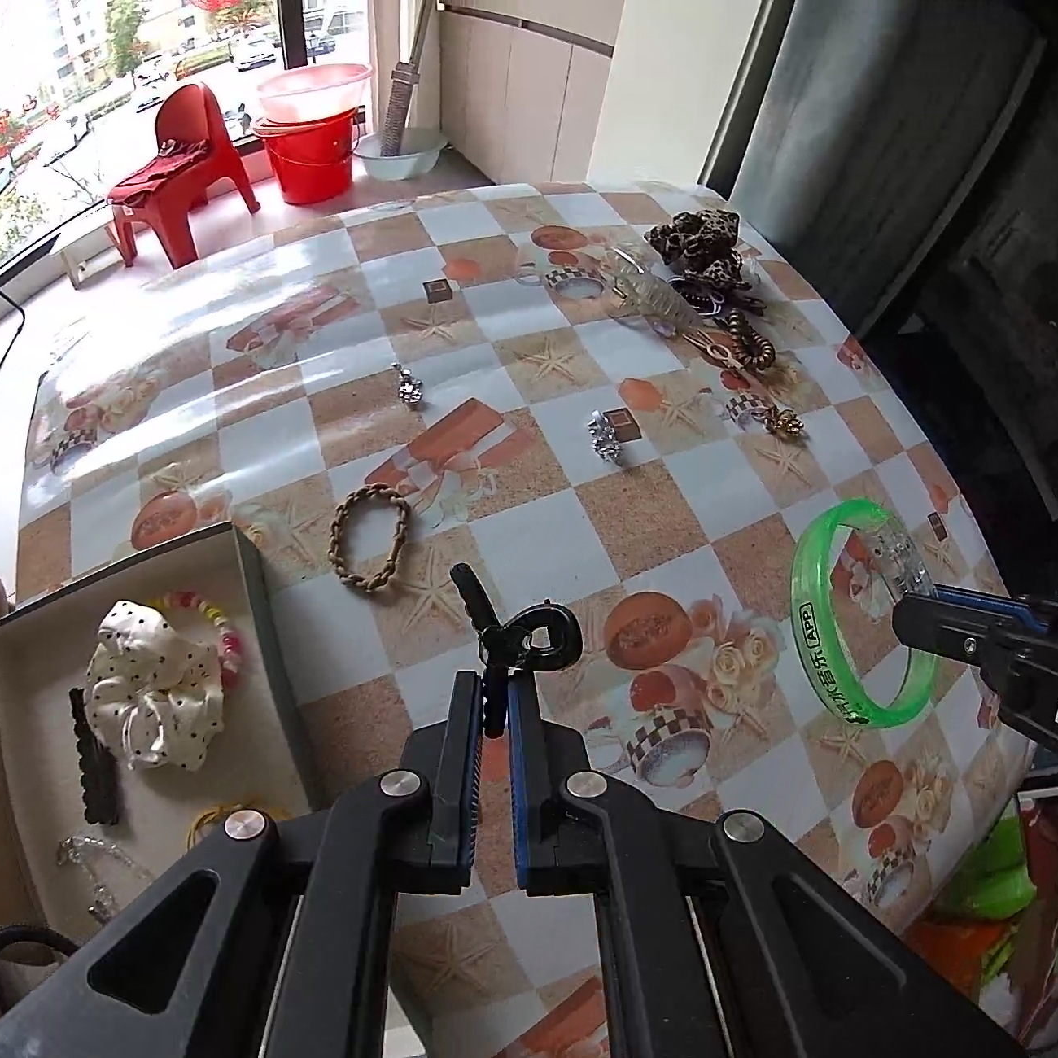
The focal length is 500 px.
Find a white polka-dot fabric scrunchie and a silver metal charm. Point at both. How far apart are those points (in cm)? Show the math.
White polka-dot fabric scrunchie: pixel (154, 692), depth ~ 19.6 cm
Silver metal charm: pixel (605, 442), depth ~ 30.8 cm
Difference in the image plane ~ 27.3 cm
Depth difference = 30.8 - 19.6 = 11.2 cm
Total distance = sqrt(difference in the image plane**2 + depth difference**2) = sqrt(27.3**2 + 11.2**2) = 29.5 cm
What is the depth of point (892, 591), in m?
0.14
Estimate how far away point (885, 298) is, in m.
0.56
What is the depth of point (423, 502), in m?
0.28
